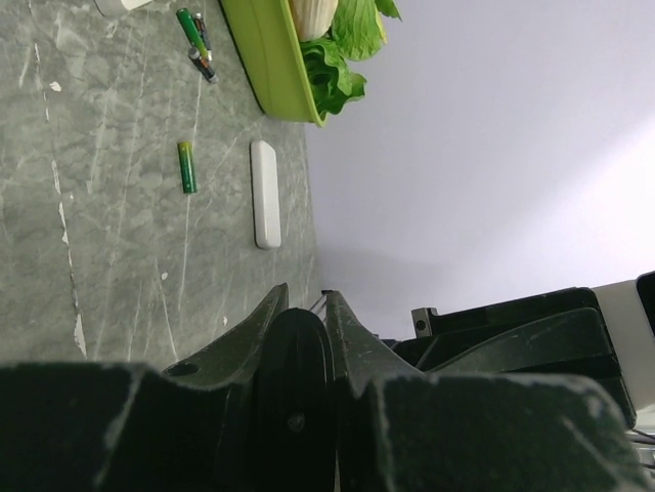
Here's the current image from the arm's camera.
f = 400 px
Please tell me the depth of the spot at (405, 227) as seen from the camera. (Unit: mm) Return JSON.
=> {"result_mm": 807}
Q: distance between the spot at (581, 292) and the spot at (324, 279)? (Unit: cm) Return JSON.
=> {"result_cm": 67.9}
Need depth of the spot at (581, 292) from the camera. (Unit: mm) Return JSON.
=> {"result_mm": 188}
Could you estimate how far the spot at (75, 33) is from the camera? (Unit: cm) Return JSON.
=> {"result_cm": 23.8}
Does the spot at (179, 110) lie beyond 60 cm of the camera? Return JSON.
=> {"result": false}
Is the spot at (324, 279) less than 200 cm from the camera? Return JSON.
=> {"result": true}
